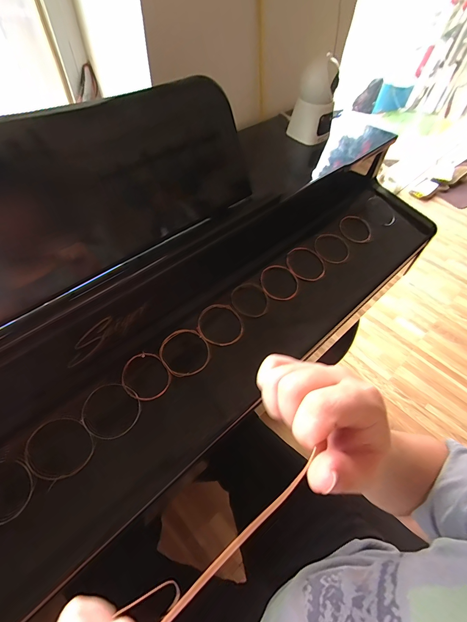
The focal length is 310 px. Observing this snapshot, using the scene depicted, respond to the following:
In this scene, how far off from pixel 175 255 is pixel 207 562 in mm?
922

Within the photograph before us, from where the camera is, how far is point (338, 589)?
31.2 cm

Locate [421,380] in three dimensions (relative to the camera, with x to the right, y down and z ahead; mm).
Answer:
(776, 292, 1274)

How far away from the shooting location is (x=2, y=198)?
65.1 centimetres

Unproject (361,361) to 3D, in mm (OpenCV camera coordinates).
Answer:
(545, 220, 1310)

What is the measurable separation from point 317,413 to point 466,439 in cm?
135.3

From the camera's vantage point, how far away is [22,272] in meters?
0.71

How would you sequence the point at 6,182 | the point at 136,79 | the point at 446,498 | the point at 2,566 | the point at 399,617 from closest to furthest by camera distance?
the point at 399,617
the point at 446,498
the point at 136,79
the point at 6,182
the point at 2,566

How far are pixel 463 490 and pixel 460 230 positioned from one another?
1.86 metres

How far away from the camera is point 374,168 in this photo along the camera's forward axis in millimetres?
690

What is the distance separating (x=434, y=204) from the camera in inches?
70.33

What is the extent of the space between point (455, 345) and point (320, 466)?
1535 millimetres

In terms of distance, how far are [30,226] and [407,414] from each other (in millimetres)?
1388

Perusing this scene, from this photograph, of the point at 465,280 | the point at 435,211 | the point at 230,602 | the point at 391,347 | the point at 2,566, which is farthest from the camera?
the point at 435,211

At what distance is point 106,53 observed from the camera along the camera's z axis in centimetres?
54.6

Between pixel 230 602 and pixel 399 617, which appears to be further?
pixel 230 602

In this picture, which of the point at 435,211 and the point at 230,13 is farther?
the point at 435,211

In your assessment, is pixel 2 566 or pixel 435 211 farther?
pixel 435 211

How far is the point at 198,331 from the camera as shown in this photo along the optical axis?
0.47 metres

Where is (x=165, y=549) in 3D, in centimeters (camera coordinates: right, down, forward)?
(-21.4, 75.3, 93.0)

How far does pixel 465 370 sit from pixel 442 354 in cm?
10.3

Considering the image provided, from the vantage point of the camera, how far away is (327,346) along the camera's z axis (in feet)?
4.39

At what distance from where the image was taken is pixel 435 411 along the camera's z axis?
1.20m
